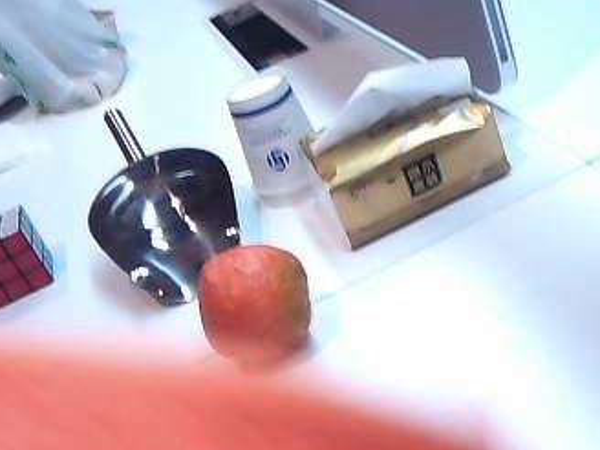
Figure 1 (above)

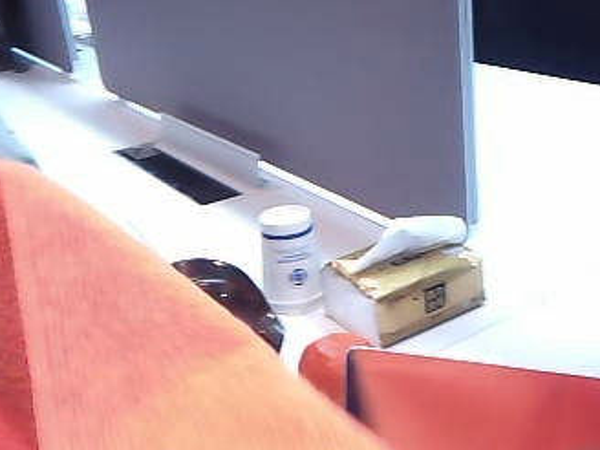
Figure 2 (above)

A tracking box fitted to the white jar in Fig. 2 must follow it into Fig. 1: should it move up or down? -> Up.
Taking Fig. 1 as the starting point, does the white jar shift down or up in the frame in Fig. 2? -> Down.
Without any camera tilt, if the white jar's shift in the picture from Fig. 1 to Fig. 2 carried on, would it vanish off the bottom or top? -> Bottom.
